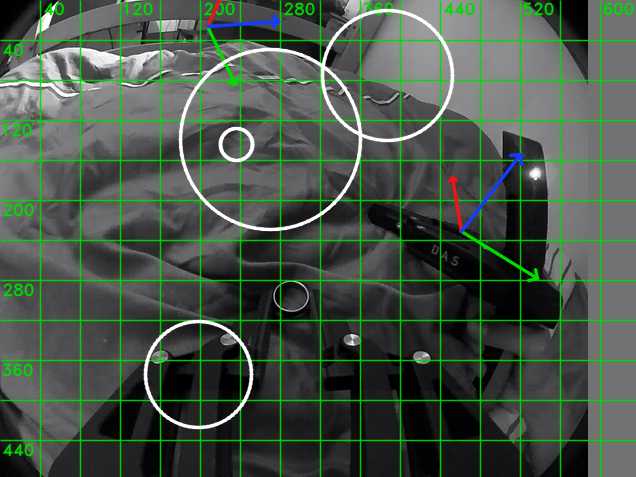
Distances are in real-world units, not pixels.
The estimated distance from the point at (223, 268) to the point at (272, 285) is 2.8 centimetres.
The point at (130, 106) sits 14.9 centimetres from the camera.
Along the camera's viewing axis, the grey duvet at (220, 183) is 13.4 centimetres out.
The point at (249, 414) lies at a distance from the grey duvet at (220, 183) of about 12.8 centimetres.
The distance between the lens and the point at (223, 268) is 10.8 centimetres.
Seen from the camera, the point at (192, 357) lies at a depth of 7.1 centimetres.
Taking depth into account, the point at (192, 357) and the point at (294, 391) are 4.7 centimetres apart.
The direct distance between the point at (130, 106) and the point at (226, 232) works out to 18.4 centimetres.
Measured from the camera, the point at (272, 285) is 12.0 centimetres away.
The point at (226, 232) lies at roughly 11.9 centimetres from the camera.
